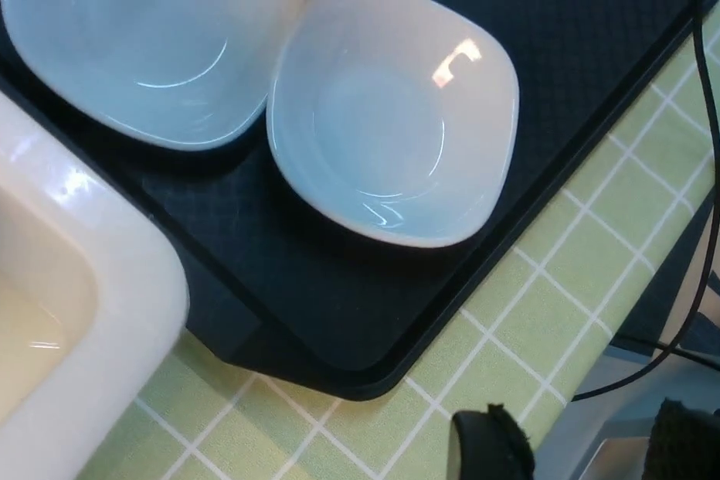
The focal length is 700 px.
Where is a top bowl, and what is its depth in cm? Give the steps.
Position in the image: (392, 101)
Edges: (274, 82), (511, 151)
Size in the image = sqrt((511 - 274)**2 + (151 - 82)**2) = 247 px
Physical size ~ 12.2 cm
Depth = focal length * physical size / size in the image = 700 * 12.2 / 247 = 34.6 cm
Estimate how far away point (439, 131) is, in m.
0.369
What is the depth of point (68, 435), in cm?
17.9
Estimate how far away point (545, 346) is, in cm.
36.8
